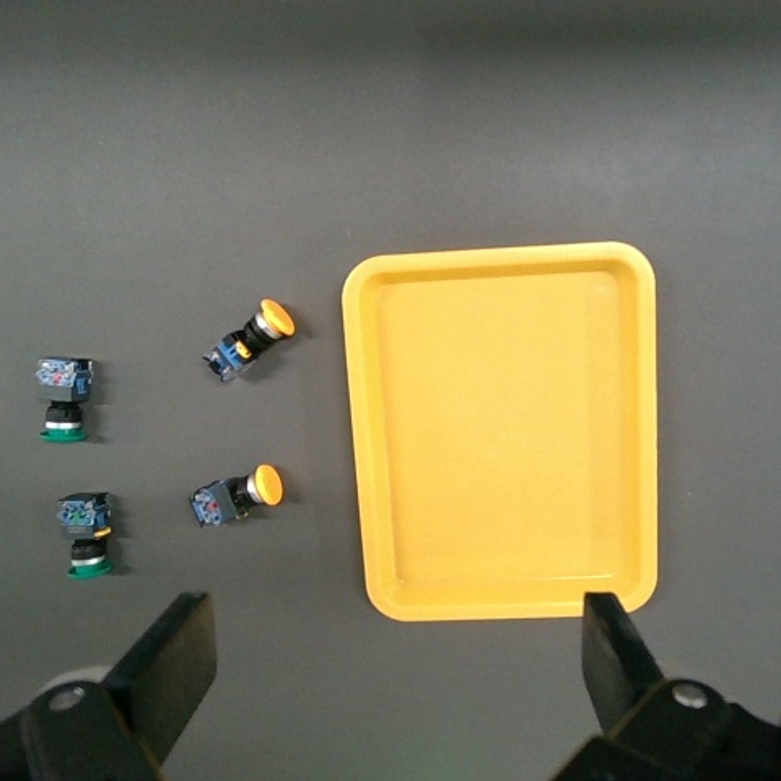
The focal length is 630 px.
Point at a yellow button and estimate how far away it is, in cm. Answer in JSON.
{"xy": [277, 316], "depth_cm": 55.1}
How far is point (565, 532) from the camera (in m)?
0.59
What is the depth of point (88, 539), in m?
0.60
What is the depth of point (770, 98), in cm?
52.3
